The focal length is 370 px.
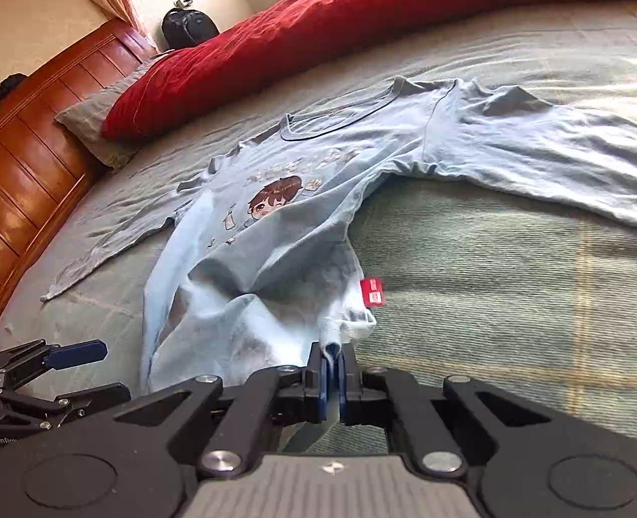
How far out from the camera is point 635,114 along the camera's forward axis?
0.721 feet

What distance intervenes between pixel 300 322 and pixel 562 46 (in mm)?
470

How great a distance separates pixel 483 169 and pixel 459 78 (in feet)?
0.695

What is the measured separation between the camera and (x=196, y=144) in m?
0.771

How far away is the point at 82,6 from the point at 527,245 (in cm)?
204.4

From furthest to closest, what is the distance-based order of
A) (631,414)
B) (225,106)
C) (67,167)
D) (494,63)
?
(67,167) → (225,106) → (494,63) → (631,414)

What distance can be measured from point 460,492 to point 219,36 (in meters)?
1.316

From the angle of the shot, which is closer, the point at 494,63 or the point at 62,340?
the point at 494,63

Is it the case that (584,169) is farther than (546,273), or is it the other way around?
(584,169)

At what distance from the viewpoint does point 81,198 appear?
1237 millimetres

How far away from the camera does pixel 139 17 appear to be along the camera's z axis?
1550 mm

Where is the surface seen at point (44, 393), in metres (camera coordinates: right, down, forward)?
(-0.394, 0.188, 0.404)

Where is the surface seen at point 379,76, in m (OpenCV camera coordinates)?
(0.091, -0.282, 0.527)

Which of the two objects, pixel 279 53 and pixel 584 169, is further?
pixel 279 53

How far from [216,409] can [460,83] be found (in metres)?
0.401

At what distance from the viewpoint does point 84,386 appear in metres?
0.350

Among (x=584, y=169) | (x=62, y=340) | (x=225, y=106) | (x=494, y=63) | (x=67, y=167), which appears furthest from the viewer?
(x=67, y=167)

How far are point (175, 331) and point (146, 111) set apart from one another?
1051 millimetres

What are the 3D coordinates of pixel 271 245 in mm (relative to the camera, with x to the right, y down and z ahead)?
(-33, -9, 263)

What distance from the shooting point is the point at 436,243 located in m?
0.239

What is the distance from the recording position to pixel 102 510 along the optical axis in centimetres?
4.0

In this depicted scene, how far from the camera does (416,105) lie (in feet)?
1.282

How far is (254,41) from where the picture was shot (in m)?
0.765
